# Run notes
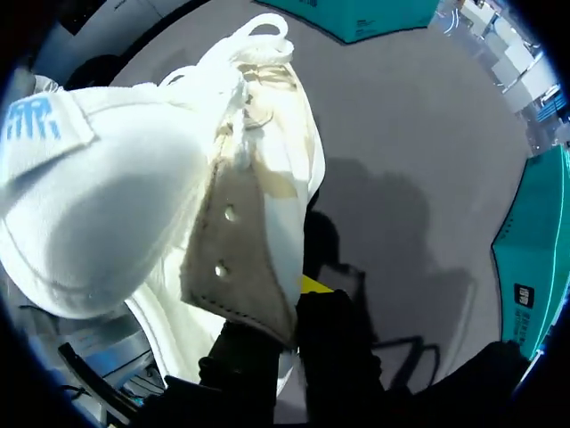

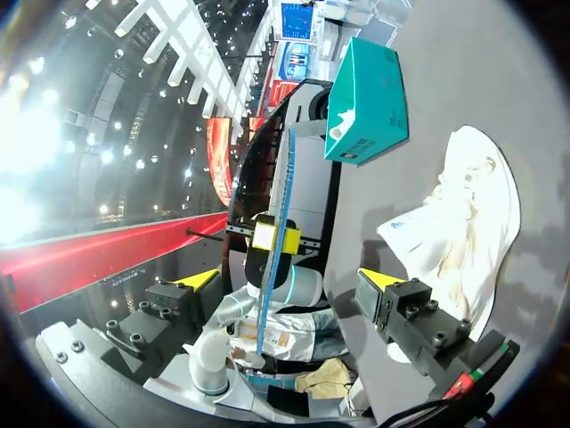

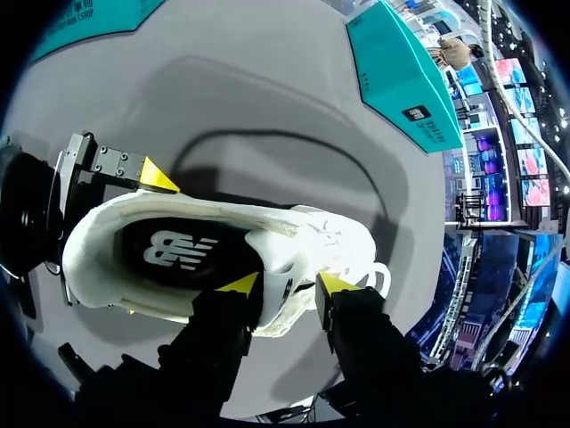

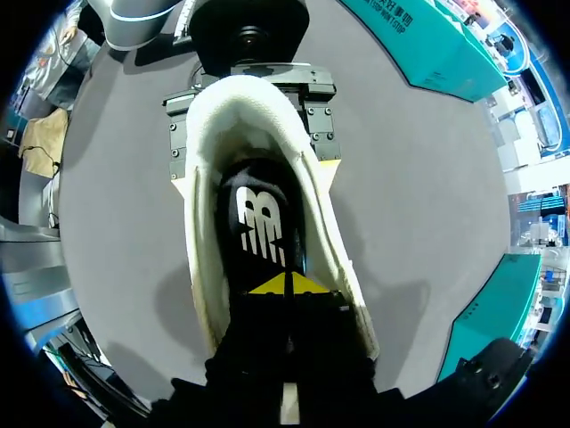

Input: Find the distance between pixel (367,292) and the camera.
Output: 174 mm
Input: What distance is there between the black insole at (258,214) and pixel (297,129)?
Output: 76 mm
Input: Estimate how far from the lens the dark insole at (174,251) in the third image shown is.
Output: 123 mm
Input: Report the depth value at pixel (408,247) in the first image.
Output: 187 mm
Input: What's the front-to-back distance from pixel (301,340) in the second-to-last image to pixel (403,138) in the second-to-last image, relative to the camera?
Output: 156 mm
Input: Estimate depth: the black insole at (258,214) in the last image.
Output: 130 mm
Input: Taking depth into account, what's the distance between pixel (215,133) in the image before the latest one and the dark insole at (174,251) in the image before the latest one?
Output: 124 mm
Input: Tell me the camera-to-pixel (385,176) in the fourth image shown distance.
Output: 186 mm
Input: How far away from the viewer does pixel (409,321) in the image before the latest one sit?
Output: 431 mm
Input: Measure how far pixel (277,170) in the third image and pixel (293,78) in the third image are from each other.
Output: 143 mm
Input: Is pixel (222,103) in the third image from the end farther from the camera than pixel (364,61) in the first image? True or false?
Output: true
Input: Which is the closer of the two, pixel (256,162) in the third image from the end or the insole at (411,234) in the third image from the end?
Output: the insole at (411,234) in the third image from the end
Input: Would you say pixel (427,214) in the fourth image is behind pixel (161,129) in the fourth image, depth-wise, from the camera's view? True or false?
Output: true
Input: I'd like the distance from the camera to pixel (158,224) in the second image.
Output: 5029 mm
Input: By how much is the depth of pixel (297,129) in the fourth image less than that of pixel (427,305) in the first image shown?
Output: 105 mm
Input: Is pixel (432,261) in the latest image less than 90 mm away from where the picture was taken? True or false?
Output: false
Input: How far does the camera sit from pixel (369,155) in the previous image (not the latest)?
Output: 303 mm
